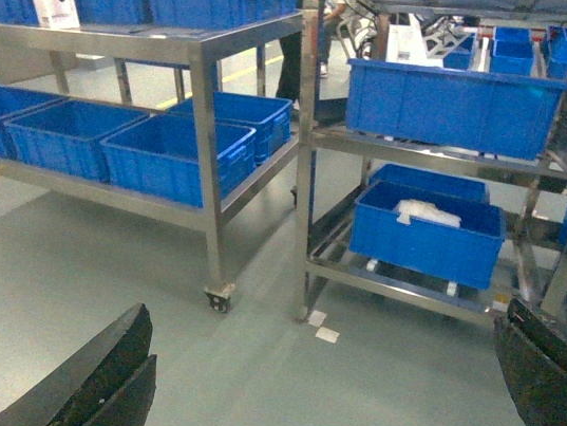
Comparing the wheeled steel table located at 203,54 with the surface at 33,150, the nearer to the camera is the wheeled steel table located at 203,54.
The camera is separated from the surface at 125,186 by 145 cm.
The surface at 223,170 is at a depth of 134 cm.
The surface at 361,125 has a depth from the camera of 108 cm.
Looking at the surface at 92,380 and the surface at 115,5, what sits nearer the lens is the surface at 92,380.
